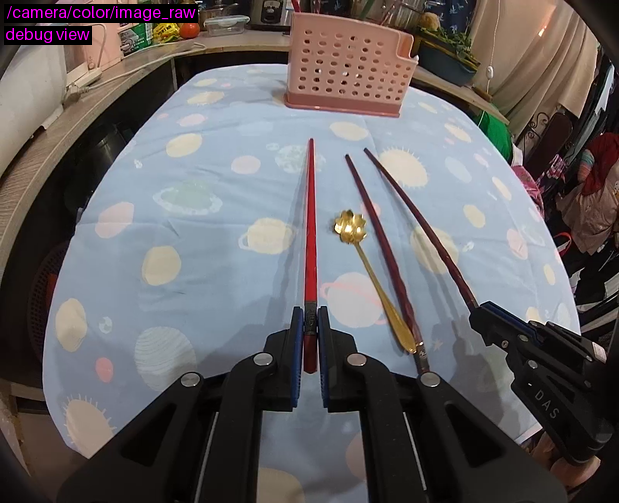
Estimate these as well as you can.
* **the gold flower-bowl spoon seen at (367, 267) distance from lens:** 17.9 cm
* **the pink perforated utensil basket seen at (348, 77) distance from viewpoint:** 25.9 cm
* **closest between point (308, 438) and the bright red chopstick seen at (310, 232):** Point (308, 438)
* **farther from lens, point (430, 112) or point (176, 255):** Point (430, 112)
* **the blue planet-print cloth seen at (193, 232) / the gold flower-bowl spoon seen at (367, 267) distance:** 14.0 cm
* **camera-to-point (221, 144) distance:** 23.3 cm
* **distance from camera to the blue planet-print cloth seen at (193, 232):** 17.3 cm
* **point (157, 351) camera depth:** 12.5 cm
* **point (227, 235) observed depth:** 17.7 cm
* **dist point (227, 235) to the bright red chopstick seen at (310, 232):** 6.5 cm
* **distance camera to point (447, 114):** 40.0 cm
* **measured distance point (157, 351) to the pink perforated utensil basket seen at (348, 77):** 36.5 cm
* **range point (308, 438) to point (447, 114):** 59.2 cm
